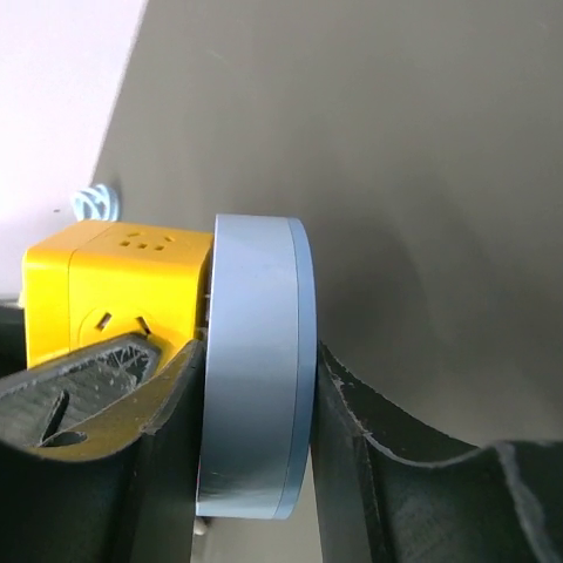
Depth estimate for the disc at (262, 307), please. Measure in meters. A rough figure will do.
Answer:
Around 0.12 meters.
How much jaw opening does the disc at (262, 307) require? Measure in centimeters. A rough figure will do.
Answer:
Around 3 centimeters.
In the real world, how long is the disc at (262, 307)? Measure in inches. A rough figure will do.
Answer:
Around 3 inches.
